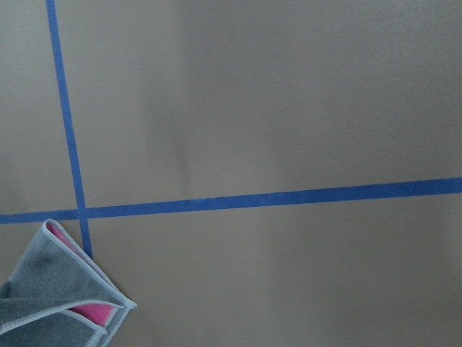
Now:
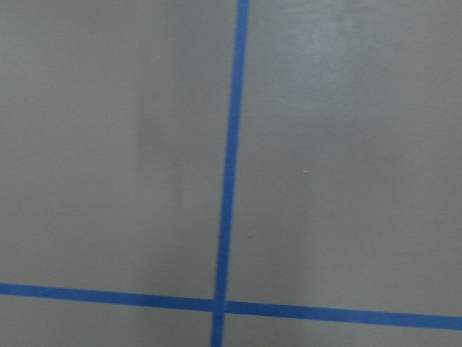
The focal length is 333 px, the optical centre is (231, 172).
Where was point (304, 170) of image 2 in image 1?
out of view
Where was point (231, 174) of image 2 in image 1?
out of view
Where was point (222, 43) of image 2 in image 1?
out of view
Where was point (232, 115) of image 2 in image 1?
out of view
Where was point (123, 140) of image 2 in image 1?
out of view
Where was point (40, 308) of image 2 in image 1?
[333, 213]
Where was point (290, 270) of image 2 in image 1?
out of view
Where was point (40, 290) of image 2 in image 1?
[329, 192]
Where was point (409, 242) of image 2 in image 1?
out of view
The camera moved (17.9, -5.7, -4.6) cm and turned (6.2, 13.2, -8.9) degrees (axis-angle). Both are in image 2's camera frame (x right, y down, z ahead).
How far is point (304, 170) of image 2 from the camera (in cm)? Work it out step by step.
In image 1: out of view, so can't triangulate
Depth by eye ≈ 27.3 cm
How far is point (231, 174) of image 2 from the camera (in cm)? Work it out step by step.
In image 1: out of view, so can't triangulate
Depth by eye ≈ 28.1 cm
